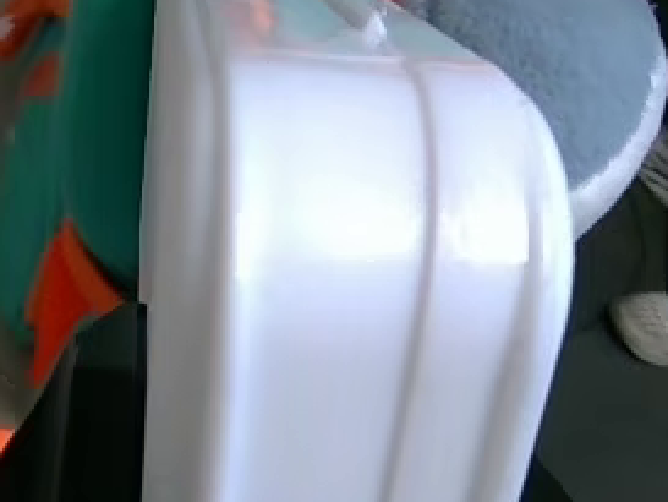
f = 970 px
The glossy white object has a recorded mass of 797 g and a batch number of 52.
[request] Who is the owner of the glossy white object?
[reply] The photo does not show who owns the glossy white object.
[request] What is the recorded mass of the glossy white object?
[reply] 797 g
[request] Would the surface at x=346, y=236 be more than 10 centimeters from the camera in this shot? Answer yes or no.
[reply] no
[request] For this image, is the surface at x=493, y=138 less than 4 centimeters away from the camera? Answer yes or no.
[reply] no
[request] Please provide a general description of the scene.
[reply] A glossy white object with rounded edges fills the centre of the view and reflects bright light. A grey, fuzzy-looking item with a pale edge lies behind it at the upper right, and green and orange shapes appear on the left. The area on the right is dark, with a small pale item near the edge.
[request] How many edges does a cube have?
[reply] Twelve edges
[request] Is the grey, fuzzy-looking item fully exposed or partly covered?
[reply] It is partly covered by the object in front of it.
